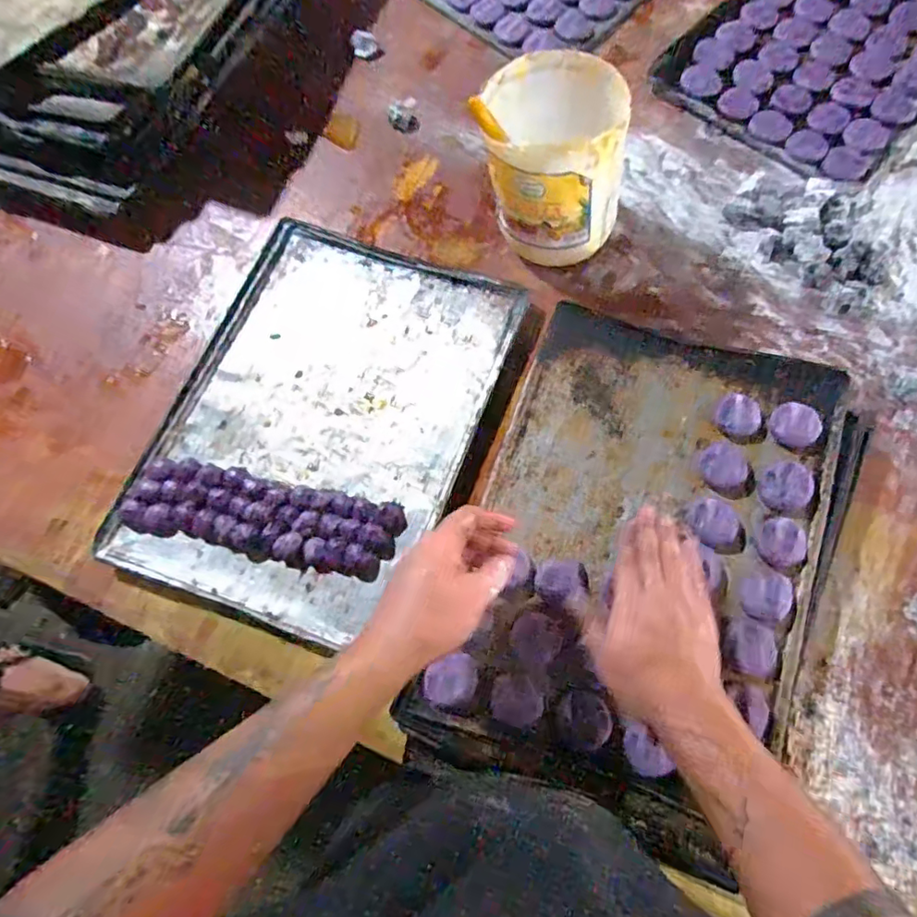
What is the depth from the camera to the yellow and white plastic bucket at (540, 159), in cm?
61.7
